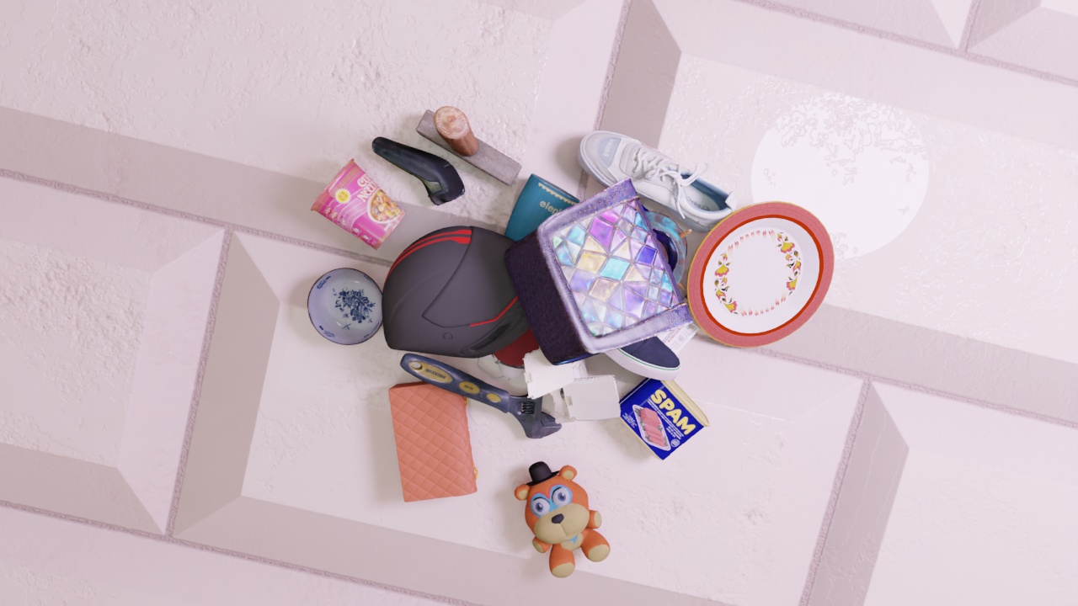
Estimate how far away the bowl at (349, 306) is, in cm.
114.8
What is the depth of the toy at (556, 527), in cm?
117.0
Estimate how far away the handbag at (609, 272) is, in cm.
100.3
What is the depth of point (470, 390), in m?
1.130
